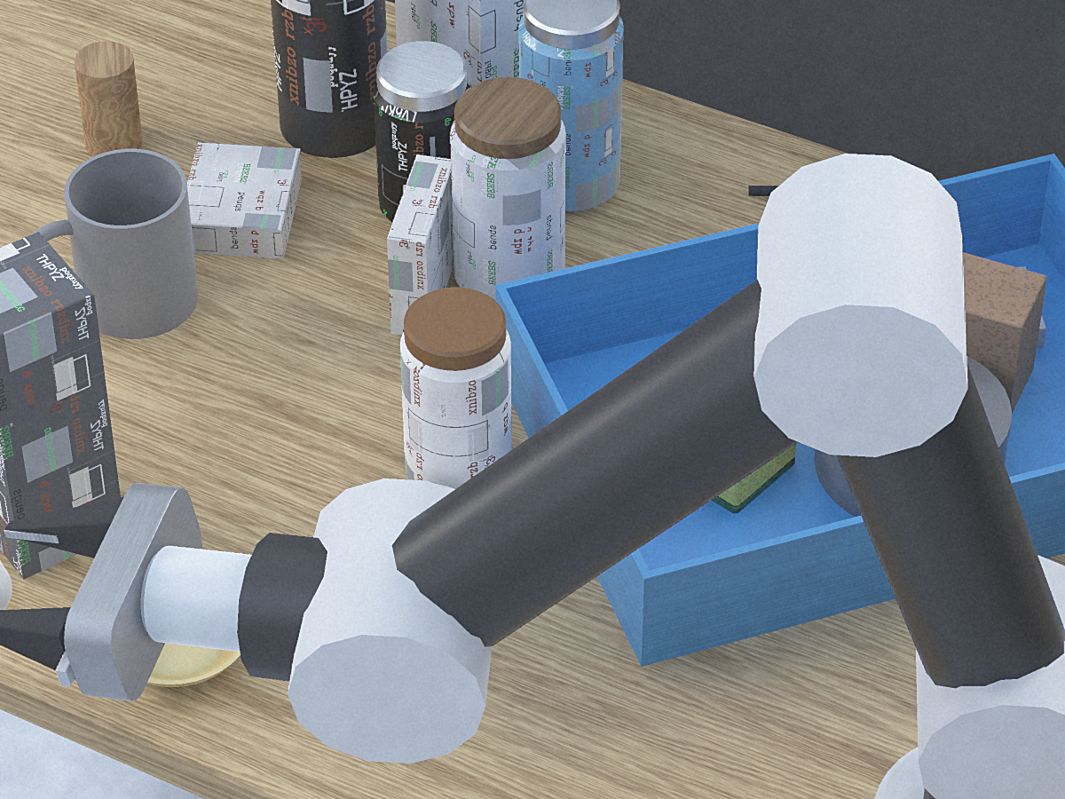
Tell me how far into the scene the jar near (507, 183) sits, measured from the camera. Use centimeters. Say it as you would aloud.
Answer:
Two hundred centimetres.
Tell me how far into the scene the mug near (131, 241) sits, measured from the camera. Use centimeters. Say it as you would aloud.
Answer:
Two hundred centimetres.
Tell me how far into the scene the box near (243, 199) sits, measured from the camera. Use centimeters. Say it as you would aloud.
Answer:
Two hundred twelve centimetres.
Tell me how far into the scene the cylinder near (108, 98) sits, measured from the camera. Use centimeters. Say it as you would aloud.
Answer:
Two hundred fifteen centimetres.
